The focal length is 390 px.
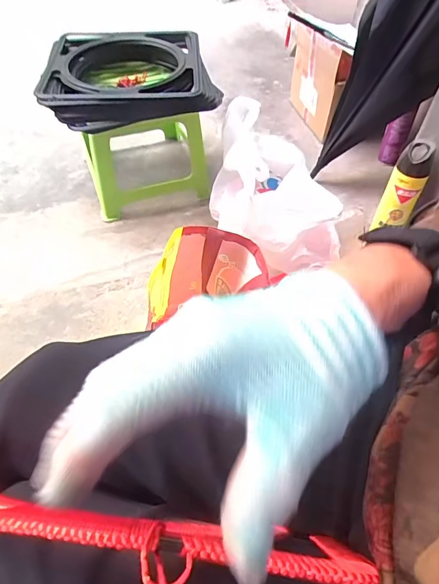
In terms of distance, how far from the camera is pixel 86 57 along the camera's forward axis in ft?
3.217

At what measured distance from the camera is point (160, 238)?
982 mm

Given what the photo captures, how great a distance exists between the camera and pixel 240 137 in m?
0.807

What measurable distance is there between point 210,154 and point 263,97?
30.3 cm

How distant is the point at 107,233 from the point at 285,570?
909mm

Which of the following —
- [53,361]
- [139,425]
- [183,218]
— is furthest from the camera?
[183,218]

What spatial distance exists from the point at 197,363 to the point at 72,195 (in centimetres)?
105.8

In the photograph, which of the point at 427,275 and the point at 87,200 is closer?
the point at 427,275

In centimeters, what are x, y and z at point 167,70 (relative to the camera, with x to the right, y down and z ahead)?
(-12.8, -54.0, 96.1)

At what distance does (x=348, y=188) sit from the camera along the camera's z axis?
1.077 m

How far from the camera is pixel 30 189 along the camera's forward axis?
1.099 meters

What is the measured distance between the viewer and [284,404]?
153 mm

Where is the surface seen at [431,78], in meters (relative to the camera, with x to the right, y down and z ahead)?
(0.456, -0.460, 0.851)

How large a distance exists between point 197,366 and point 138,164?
45.62 inches

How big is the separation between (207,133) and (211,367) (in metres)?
1.204

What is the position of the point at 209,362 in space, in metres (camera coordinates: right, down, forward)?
(-0.004, 0.027, 0.153)

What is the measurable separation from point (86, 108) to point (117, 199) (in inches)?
11.19

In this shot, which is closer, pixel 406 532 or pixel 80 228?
pixel 406 532

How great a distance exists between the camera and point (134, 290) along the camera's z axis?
0.874 meters

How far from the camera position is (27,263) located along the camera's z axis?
1083mm

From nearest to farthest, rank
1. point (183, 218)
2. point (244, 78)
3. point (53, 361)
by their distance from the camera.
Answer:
1. point (53, 361)
2. point (183, 218)
3. point (244, 78)

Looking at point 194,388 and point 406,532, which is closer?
point 194,388

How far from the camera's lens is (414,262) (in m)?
0.209
